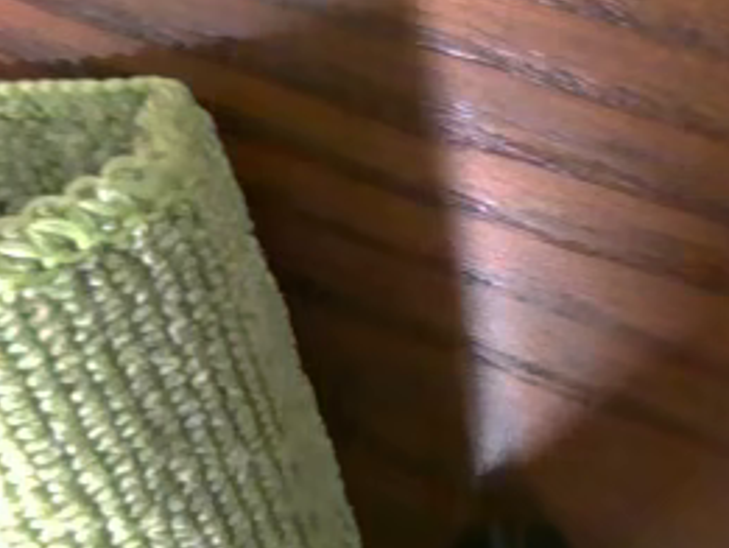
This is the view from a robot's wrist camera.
### How far away does the spot at pixel (x=269, y=504) sit from the point where this was shot? In cm, please. No need to be exact. Leave out the unit.
8

### Say whether the spot at pixel (x=546, y=465) is located less than 20 cm from the camera that shot this. Write 1 for yes and 0 for no.
1

### Give the 3D distance separating the spot at pixel (x=269, y=504) and the spot at pixel (x=696, y=244). In cm, please. No need to be exact. Leave out the unit.
4

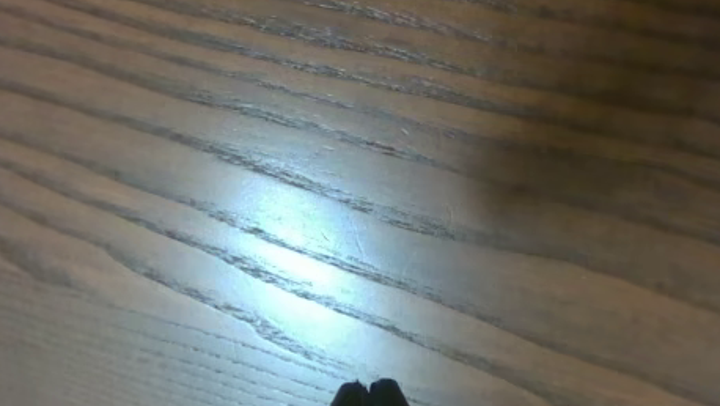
### How far away does the spot at pixel (x=41, y=285) sit from the point where this was shot? In cm, please. No need to be exact. Leave out the unit.
17

### Say whether the spot at pixel (x=16, y=400) is located less than 9 cm from the camera that shot this. Write 1 for yes and 0 for no.
0

### Give the 3D distance separating the spot at pixel (x=41, y=285) and the spot at pixel (x=429, y=213). In cm, please. No need to be exact. Leave out the unit.
13

